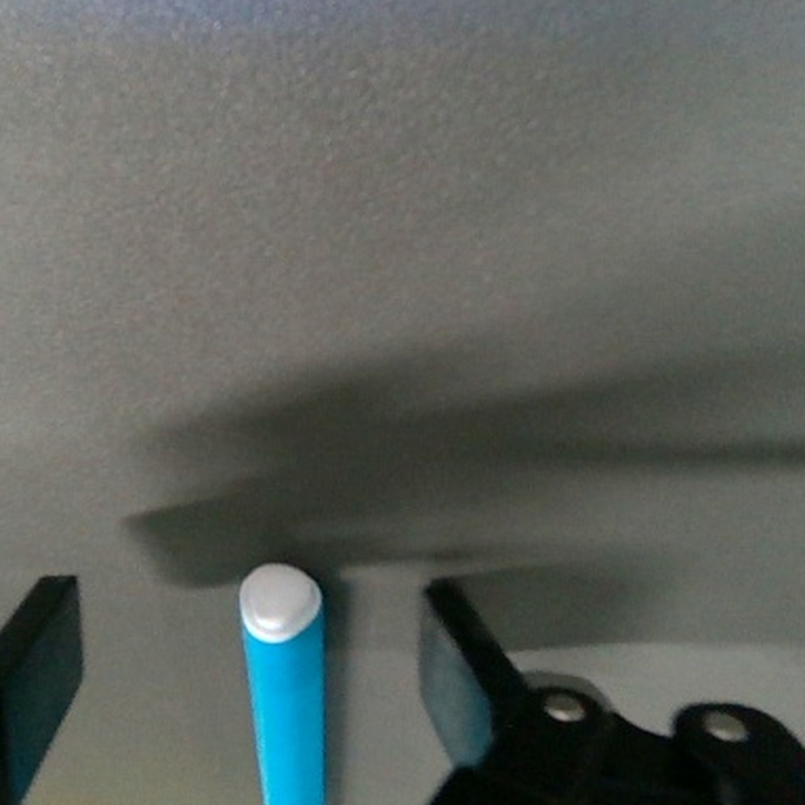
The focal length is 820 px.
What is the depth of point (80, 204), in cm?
11.1
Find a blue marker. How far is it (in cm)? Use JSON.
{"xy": [278, 600], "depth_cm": 14.0}
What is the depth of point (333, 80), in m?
0.093
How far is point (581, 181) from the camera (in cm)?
9.3
